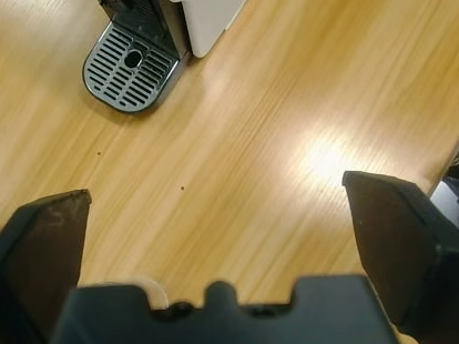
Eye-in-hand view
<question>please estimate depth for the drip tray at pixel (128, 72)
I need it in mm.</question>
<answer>329 millimeters</answer>
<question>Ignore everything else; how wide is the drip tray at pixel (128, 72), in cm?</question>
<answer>8.4 centimeters</answer>
